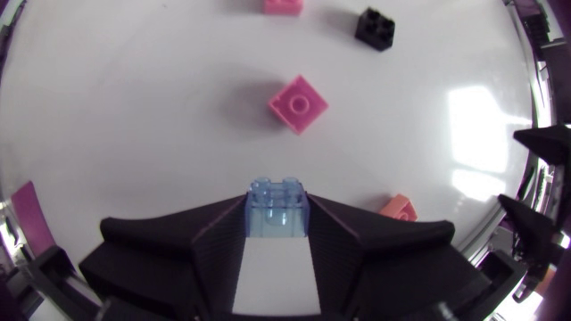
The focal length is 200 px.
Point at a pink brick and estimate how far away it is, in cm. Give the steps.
Pixel: (298, 105)
Edge pixels: (282, 120), (314, 89)
Span in pixels = sqrt((314 - 282)**2 + (120 - 89)**2) = 45 px
Physical span ~ 3.2 cm
Depth = focal length * physical span / span in pixels = 200 * 3.2 / 45 = 14.2 cm
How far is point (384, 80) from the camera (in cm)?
16.6
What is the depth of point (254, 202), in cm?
9.7
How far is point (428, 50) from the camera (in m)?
0.17
